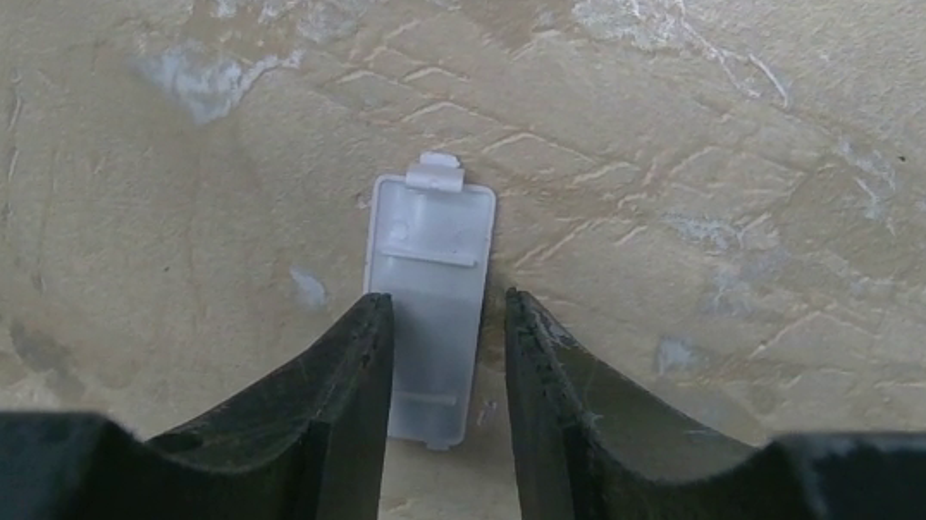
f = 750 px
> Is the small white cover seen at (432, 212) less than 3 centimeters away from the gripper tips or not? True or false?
true
